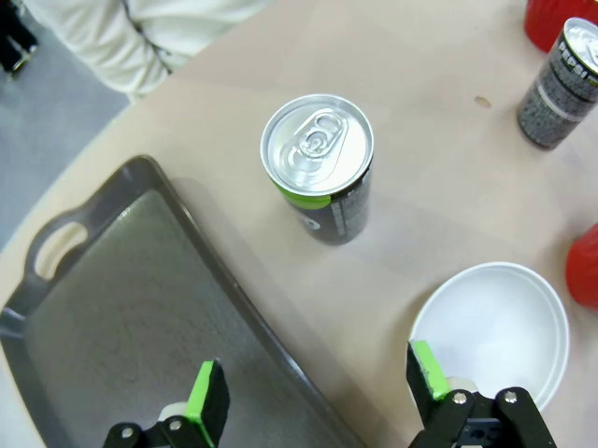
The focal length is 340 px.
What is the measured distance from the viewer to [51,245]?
0.844ft

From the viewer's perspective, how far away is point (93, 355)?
230mm

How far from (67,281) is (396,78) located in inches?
13.16

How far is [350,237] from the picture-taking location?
228mm

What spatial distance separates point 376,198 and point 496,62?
0.664 feet

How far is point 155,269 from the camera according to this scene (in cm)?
24.3

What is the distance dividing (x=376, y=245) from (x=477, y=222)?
8.6 cm

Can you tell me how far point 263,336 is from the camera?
0.739 ft

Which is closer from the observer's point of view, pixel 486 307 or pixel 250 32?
pixel 486 307

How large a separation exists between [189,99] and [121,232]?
12.7 cm

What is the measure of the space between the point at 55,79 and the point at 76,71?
0.152 meters

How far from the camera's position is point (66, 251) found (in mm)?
254

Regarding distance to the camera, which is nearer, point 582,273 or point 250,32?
point 582,273

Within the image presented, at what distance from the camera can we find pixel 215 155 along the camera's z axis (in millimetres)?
258

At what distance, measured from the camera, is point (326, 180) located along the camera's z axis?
0.140 m

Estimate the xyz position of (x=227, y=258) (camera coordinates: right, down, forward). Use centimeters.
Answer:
(-4.6, 1.9, 24.2)

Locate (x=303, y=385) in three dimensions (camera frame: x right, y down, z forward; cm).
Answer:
(0.8, 10.5, 21.5)

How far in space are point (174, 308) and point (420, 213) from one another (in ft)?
0.642

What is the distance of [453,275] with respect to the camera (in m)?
0.229

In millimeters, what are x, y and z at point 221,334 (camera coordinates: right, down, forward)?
(-49, 73, 230)
